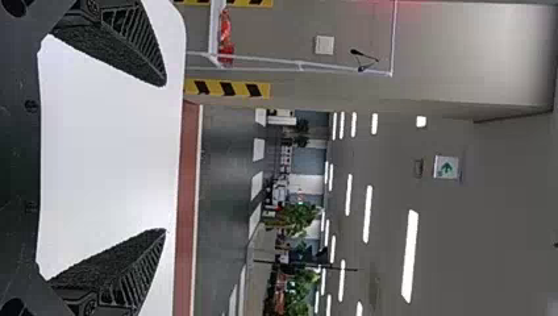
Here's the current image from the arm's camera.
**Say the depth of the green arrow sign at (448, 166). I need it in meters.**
I'd say 2.813 meters.

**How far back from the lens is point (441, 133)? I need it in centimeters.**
It's 331.8 centimeters away.

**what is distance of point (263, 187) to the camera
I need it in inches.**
Point (263, 187) sits about 344.7 inches away.

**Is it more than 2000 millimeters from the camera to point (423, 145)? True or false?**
true

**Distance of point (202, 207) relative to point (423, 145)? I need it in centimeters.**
Around 292.7 centimeters.

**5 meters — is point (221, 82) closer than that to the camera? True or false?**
true

